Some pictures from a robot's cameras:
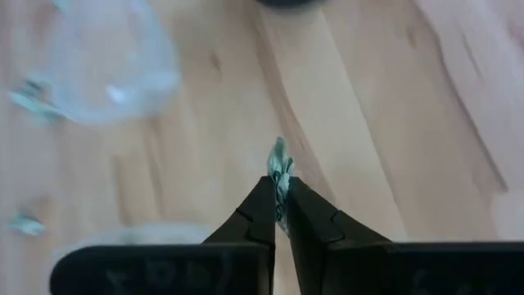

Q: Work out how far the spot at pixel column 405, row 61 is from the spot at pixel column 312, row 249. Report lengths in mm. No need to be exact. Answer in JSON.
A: {"result_mm": 154}
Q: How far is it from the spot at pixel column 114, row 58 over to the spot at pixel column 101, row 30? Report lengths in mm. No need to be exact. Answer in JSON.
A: {"result_mm": 42}
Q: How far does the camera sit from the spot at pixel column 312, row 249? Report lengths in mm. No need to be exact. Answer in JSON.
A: {"result_mm": 69}
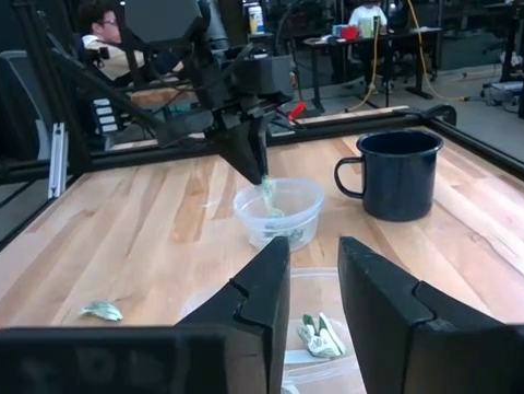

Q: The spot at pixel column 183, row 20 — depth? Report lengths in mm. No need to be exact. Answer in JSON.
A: {"result_mm": 291}
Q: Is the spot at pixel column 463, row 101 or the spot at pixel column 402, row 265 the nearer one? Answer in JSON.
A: {"result": "spot at pixel column 402, row 265"}
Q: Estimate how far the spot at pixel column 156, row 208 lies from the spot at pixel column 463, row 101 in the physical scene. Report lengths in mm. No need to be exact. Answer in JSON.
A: {"result_mm": 4025}
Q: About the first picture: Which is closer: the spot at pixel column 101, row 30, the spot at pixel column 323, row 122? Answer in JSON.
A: {"result": "spot at pixel column 323, row 122"}
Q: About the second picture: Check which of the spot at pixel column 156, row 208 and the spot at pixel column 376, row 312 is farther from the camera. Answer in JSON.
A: {"result": "spot at pixel column 156, row 208"}
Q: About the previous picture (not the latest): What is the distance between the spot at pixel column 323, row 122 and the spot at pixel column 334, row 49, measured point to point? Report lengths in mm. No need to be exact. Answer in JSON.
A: {"result_mm": 53}
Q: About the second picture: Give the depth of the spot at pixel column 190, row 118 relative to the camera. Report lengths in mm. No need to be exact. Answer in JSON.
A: {"result_mm": 322}
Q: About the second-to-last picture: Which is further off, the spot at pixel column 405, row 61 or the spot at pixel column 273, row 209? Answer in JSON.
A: {"result": "spot at pixel column 405, row 61"}
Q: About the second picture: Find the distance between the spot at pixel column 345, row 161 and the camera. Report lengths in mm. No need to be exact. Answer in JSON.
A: {"result_mm": 451}
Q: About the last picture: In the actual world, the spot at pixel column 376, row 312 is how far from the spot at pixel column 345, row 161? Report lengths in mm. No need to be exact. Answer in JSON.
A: {"result_mm": 392}
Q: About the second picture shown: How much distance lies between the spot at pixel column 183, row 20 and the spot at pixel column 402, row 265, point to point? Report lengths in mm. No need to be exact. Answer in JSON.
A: {"result_mm": 303}
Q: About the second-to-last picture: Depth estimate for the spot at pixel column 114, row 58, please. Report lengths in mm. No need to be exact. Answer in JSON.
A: {"result_mm": 261}
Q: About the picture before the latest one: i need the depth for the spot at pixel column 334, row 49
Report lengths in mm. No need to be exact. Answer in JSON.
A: {"result_mm": 188}
